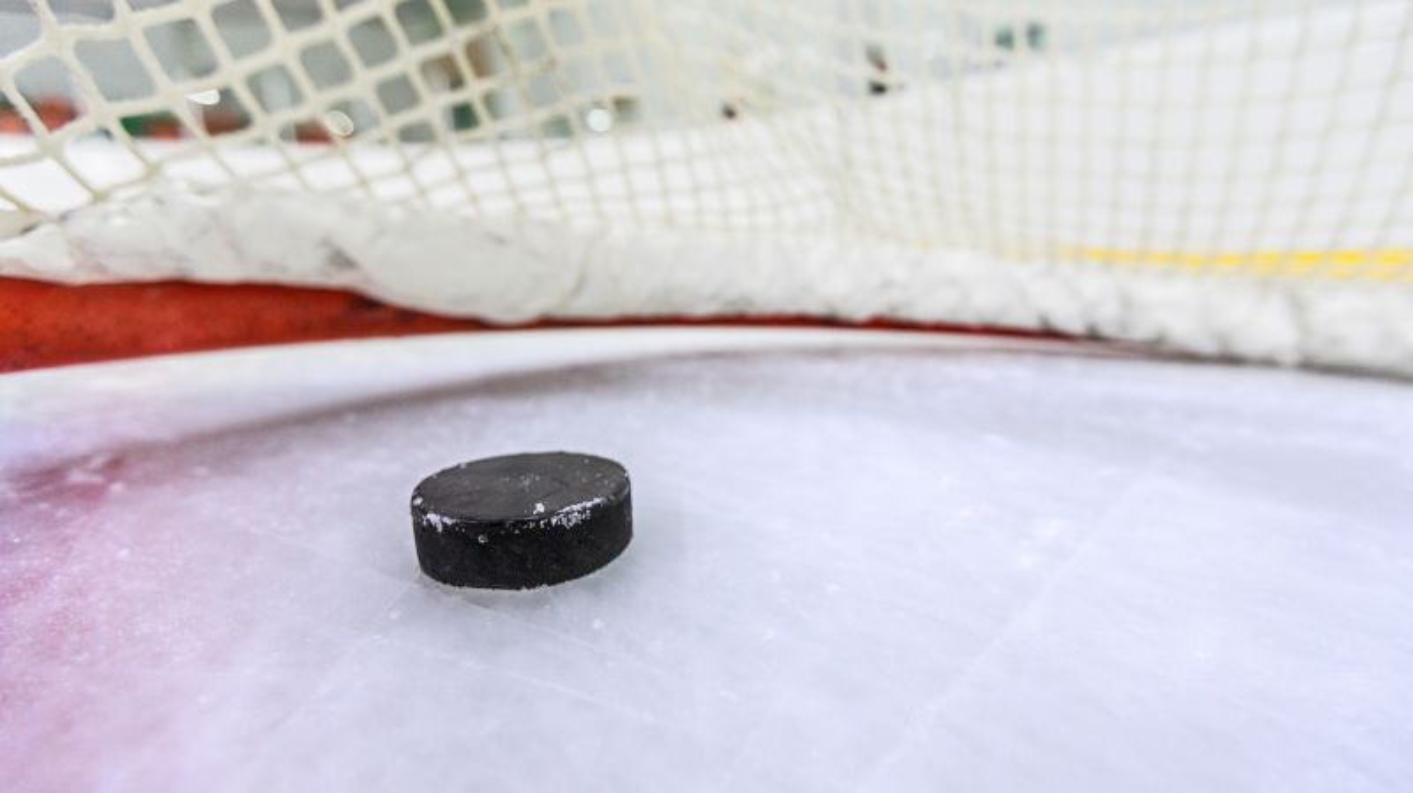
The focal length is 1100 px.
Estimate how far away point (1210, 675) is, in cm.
32.8
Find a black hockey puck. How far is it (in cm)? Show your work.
Pixel: (521, 520)
Endpoints: (412, 532), (631, 506)
Apparent size = √((631 − 412)² + (532 − 506)²) = 221 px
True size ≈ 7.6 cm
Depth = focal length × true size / apparent size = 1100 × 7.6 / 221 = 37.8 cm
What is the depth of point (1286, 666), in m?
0.334
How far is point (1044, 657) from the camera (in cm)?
33.5
